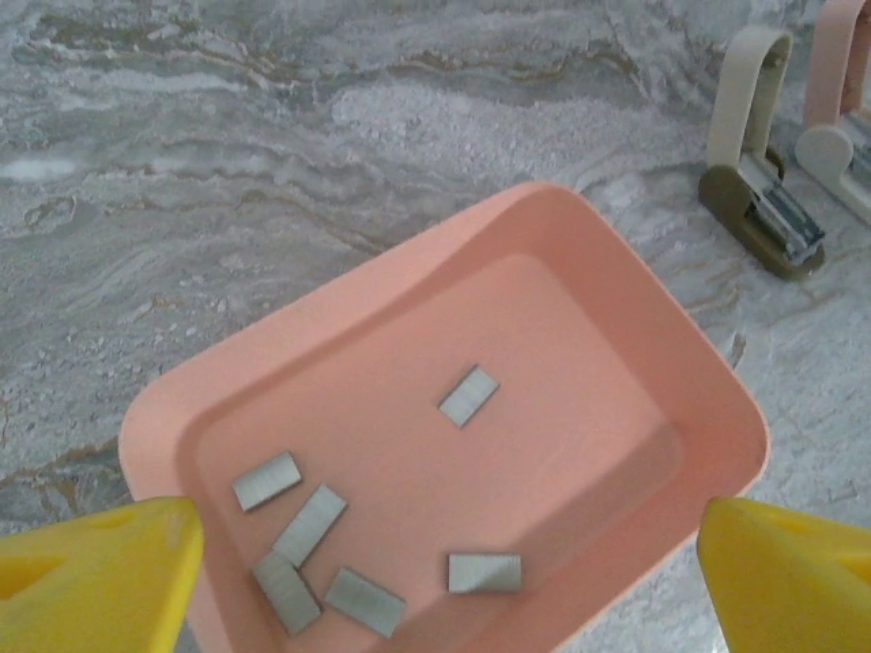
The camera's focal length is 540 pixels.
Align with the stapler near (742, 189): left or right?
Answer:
My answer: right.
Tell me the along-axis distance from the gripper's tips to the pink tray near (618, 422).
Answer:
Roughly 0.110 m.
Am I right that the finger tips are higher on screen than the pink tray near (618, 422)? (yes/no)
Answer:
No.
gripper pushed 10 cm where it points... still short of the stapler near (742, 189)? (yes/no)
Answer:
Yes
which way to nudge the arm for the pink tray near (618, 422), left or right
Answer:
Right, I think.
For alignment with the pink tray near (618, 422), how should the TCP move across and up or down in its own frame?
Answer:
It's 0.069 m right and 0.056 m down in the gripper's frame.
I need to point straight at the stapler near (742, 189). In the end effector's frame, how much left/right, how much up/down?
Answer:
The alignment correction needed for the stapler near (742, 189) in the end effector's frame is 0.132 m right and 0.025 m up.
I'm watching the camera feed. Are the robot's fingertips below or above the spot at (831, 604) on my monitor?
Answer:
In the photo, the robot's fingertips are above the spot at (831, 604).
